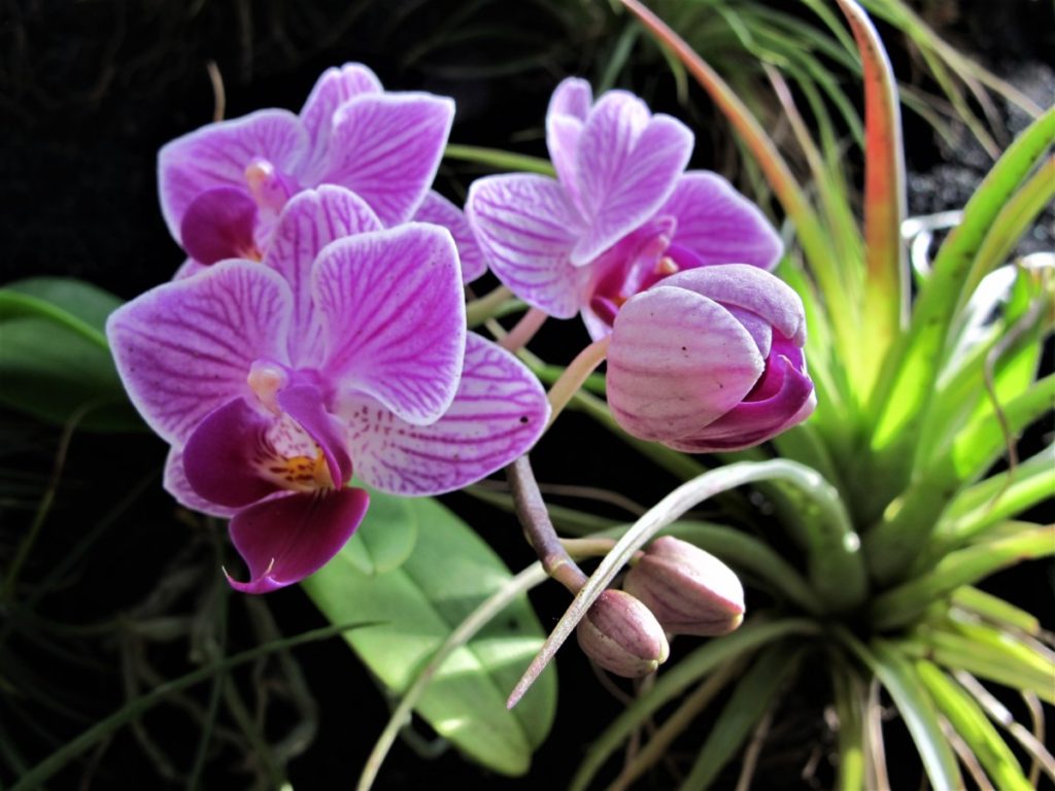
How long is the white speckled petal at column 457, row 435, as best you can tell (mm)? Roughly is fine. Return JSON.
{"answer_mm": 27}
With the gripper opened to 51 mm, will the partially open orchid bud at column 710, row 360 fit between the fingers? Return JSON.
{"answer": true}
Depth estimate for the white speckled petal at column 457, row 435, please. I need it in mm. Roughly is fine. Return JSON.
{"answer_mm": 197}
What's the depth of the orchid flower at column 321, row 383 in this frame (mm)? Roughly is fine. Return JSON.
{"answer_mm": 201}
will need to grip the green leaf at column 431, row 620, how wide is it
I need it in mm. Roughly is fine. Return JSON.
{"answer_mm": 26}
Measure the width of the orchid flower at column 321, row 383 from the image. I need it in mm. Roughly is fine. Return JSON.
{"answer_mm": 50}
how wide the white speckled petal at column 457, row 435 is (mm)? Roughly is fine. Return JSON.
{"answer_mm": 19}
